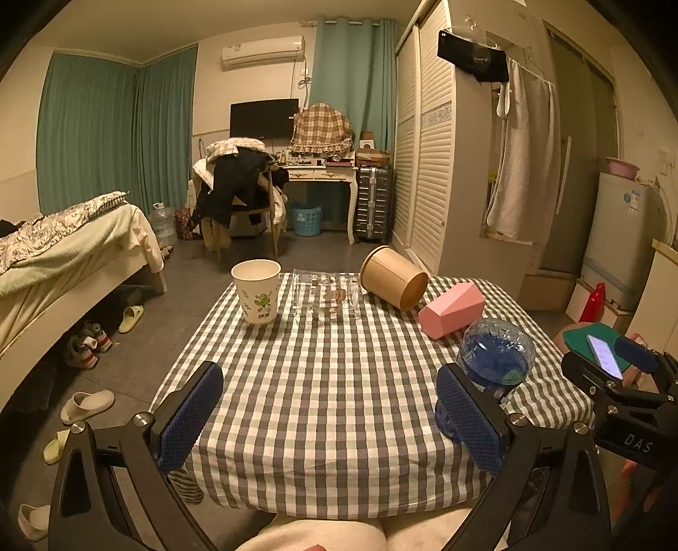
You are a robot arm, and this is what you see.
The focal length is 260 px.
Input: Suppose the robot spins its wrist half a turn around the camera's viewing axis. Would the white paper cup at (262, 301) then appear left or right of the brown paper cup at (389, 276)?
Output: Right
Input: To push the brown paper cup at (389, 276) away from the white paper cup at (262, 301), should I put my hand on the right or left side of the brown paper cup at (389, 276), as seen from the camera?
Output: Left
